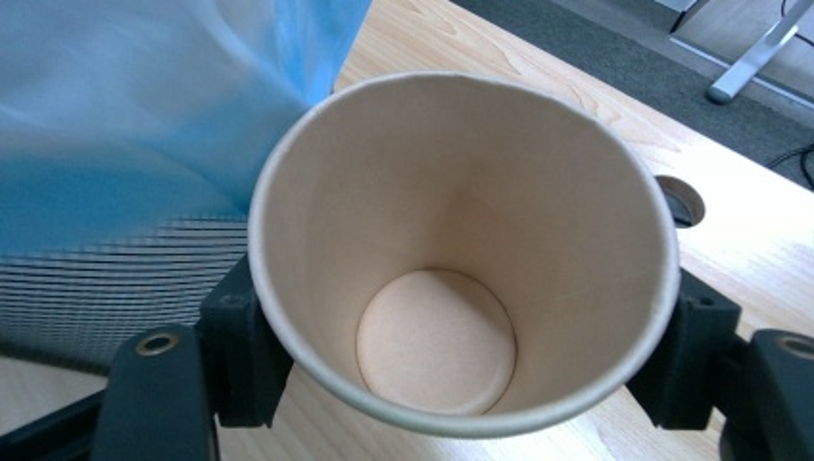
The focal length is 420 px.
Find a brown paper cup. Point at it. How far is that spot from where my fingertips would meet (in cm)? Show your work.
Where the fingertips would meet: pixel (439, 254), depth ≈ 11.2 cm
Brown paper cup: pixel (459, 258), depth ≈ 16.8 cm
Forward = object depth − fingertip depth = 16.8 − 11.2 = 5.6 cm
Right of the fingertips ≈ 1.3 cm
Down from the fingertips ≈ 0.5 cm
Straight-line distance = √(forward² + right² + down²) = √(5.6² + 1.3² + 0.5²) = 5.8 cm
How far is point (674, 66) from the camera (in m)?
1.40
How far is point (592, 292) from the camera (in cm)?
9.3
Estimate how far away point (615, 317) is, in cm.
8.0
